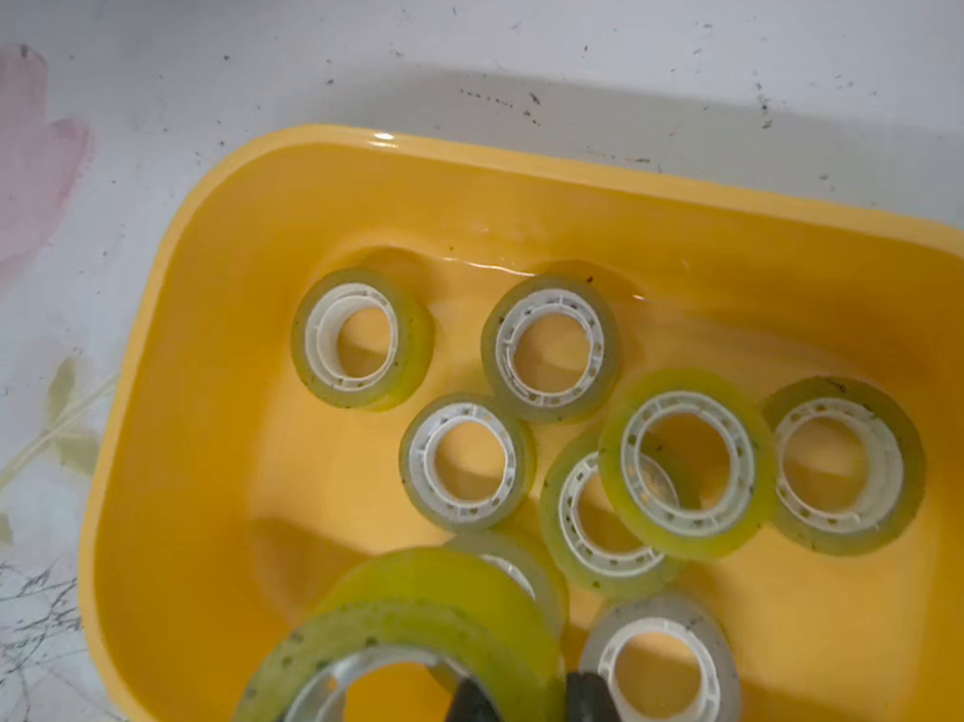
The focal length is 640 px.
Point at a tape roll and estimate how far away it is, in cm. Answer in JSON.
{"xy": [352, 292], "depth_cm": 22.6}
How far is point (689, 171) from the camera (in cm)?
22.4
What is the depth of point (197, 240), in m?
0.199
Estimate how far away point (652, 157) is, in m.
0.228
